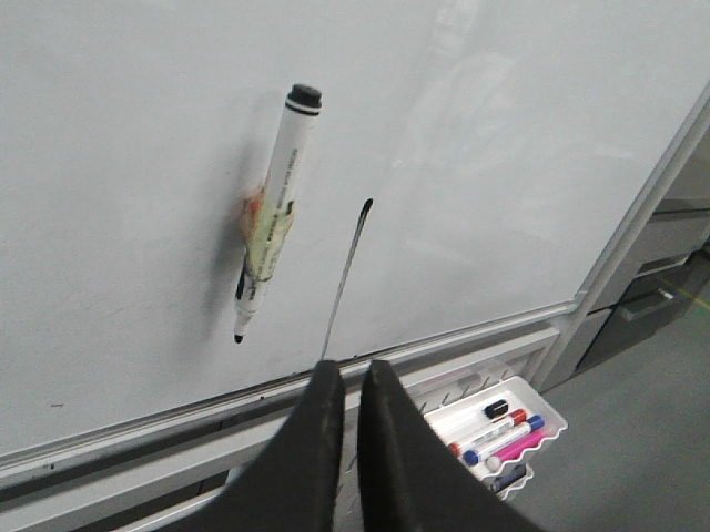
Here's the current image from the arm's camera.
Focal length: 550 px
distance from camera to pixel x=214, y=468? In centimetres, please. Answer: 36.9 centimetres.
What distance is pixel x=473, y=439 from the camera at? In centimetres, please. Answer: 60.5 centimetres.
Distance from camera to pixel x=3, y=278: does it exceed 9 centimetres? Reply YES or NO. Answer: YES.
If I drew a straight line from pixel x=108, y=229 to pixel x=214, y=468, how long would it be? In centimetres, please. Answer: 21.0 centimetres.
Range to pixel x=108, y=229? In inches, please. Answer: 9.0 inches.
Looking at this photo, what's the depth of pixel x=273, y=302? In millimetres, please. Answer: 319 millimetres.
